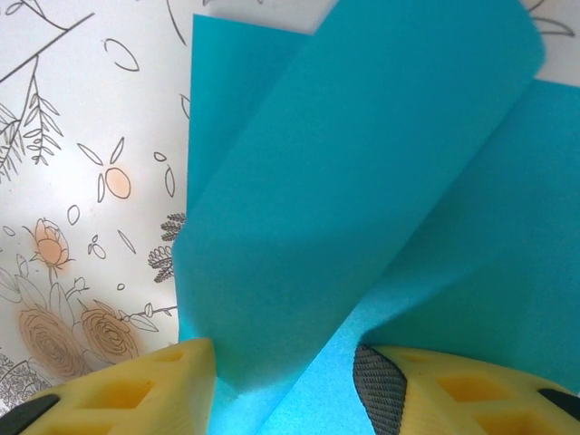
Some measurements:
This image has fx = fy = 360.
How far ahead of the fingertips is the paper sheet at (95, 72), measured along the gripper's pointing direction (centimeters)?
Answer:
roughly 2.6 centimeters
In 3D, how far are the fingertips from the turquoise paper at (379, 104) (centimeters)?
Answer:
roughly 6.5 centimeters
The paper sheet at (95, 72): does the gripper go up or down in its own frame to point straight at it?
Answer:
up
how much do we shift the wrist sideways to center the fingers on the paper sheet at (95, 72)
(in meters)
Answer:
0.051 meters to the left
